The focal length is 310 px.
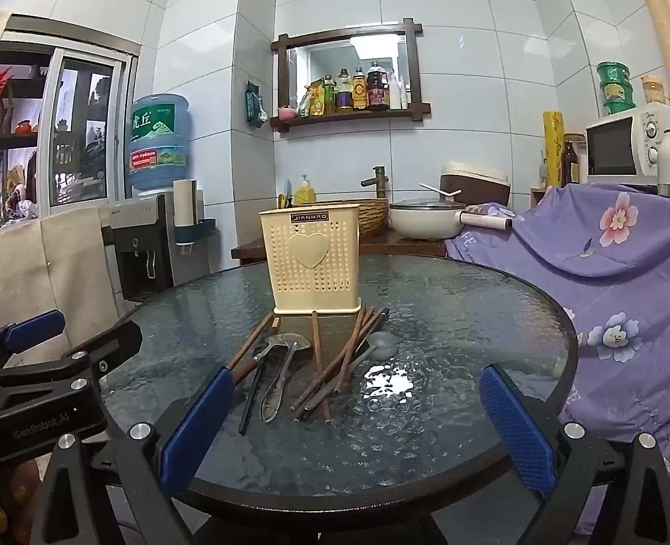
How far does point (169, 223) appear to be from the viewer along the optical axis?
3.234ft

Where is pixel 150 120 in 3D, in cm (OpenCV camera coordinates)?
(-71.2, -57.7, 90.0)

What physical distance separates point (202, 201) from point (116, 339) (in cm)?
120.7

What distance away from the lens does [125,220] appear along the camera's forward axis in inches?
38.08

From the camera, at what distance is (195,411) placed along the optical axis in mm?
79

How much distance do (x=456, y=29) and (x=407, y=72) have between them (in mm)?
390

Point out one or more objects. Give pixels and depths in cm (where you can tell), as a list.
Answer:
- metal spoon (381, 345): 34.4 cm
- purple floral cloth (653, 275)

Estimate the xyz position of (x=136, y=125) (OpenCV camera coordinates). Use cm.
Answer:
(-78.3, -57.1, 90.1)

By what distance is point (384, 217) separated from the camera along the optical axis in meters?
1.150

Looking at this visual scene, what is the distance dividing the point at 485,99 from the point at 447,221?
775 millimetres

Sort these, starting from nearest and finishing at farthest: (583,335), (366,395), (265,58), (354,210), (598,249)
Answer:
(366,395), (354,210), (583,335), (598,249), (265,58)

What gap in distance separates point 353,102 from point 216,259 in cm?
92.8

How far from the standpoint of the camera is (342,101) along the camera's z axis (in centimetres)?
124.7

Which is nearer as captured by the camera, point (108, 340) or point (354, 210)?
point (108, 340)

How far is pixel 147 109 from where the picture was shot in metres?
0.883

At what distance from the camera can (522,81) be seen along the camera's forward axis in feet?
3.526

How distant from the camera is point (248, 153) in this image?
1.236 m

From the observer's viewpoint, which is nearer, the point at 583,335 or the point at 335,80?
the point at 583,335
